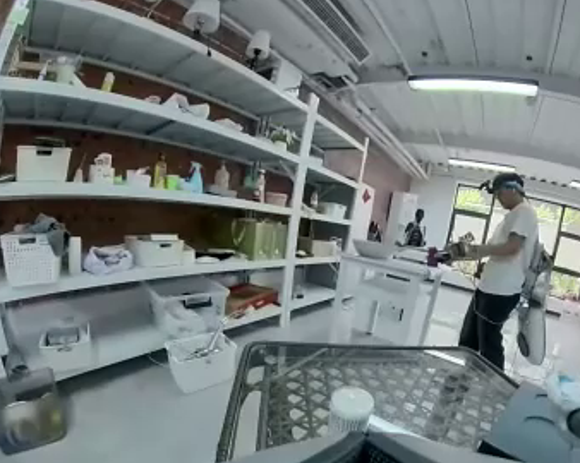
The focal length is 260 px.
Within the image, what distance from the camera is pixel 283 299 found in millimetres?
2191

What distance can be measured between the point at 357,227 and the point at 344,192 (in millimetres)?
434

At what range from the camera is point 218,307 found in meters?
1.566

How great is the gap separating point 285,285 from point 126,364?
130.5 centimetres

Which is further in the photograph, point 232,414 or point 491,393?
point 491,393

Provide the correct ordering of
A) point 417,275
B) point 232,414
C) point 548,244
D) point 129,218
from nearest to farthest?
point 232,414
point 417,275
point 129,218
point 548,244

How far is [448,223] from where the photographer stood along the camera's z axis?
196.77 inches

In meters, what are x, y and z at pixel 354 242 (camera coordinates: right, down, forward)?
(0.397, 0.061, 1.611)

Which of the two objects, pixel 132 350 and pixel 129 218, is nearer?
pixel 132 350

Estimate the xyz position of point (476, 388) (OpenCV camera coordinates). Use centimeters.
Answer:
(39.1, 32.1, 38.7)

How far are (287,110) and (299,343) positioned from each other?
2.081 meters

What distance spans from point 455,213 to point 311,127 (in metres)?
4.341

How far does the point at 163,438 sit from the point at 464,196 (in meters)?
6.072

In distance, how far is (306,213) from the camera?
2.306 metres

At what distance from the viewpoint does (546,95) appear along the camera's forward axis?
66.65 inches

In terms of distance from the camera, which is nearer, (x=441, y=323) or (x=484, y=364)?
(x=484, y=364)

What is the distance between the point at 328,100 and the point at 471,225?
389.8cm

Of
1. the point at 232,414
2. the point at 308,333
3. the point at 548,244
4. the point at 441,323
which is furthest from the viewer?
the point at 548,244

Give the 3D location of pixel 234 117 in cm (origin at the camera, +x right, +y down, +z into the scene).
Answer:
(-49.8, -99.4, 234.9)

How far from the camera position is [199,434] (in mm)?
947

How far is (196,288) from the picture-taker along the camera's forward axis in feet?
5.768

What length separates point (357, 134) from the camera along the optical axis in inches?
153.29

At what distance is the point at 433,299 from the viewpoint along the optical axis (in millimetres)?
1779
